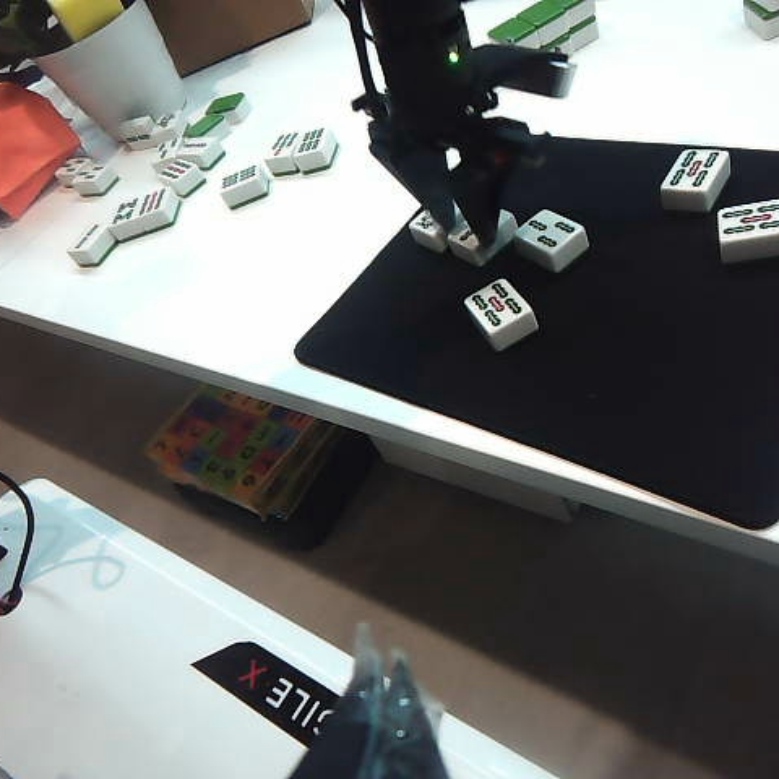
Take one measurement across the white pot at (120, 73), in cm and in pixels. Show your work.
True span ≈ 13.2 cm
Edges: (75, 101), (166, 49)
Span in the image = √((166 − 75)² + (101 − 49)²) = 105 px
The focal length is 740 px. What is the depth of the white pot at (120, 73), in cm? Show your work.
Distance from the camera = focal length × true span ÷ span in the image = 740 × 13.2 ÷ 105 = 93.0 cm
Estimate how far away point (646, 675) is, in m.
1.062
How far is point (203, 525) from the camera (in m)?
1.535
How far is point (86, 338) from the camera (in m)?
0.705
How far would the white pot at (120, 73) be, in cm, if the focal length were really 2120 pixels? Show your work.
Distance from the camera = focal length × true span ÷ span in the image = 2120 × 13.2 ÷ 105 = 266.5 cm
